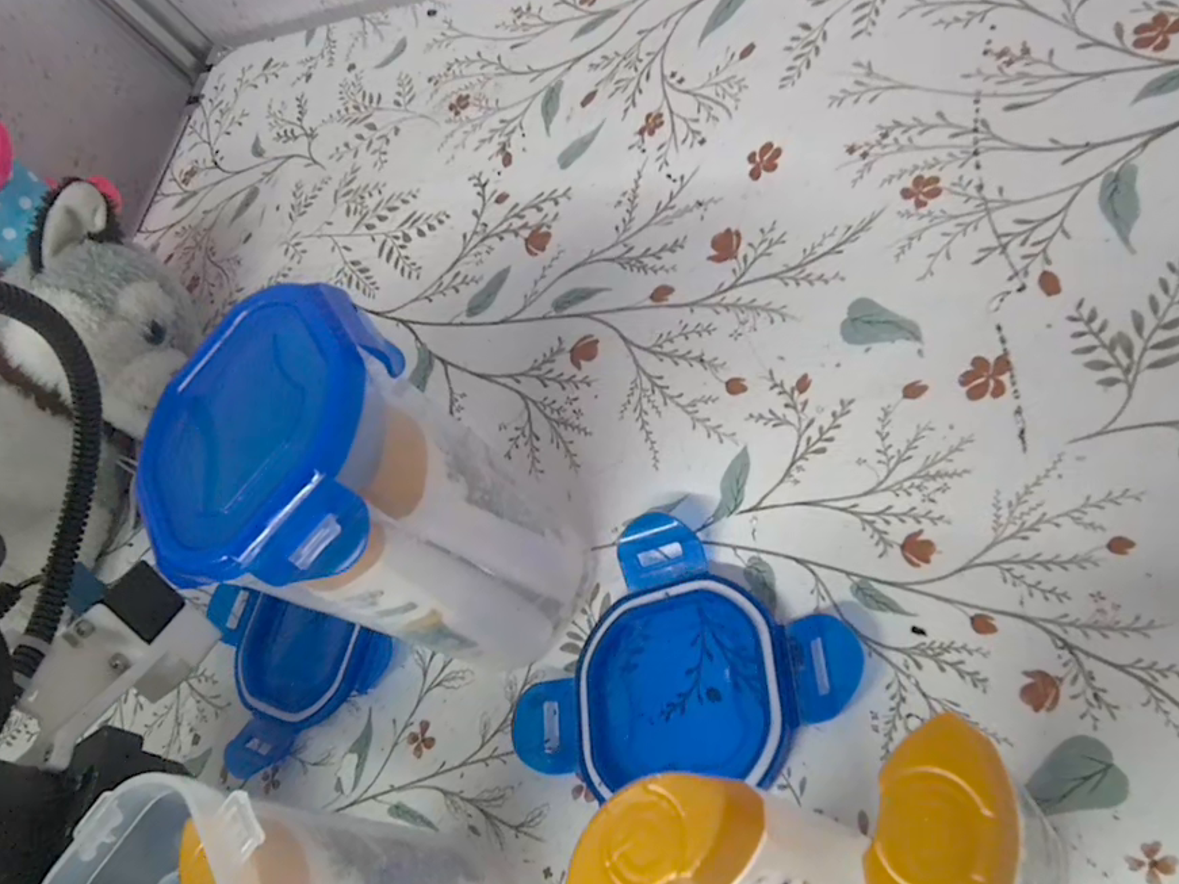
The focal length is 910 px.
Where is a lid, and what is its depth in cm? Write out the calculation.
Pixel: (948, 835)
Opposite edges: (875, 829), (1019, 856)
Size in pixels = √((1019 − 875)² + (856 − 829)²) = 147 px
Actual size ≈ 2.5 cm
Distance = focal length × actual size / size in pixels = 910 × 2.5 / 147 = 15.5 cm
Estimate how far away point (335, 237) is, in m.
0.542
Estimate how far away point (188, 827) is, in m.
0.250
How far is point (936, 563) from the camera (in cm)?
29.9
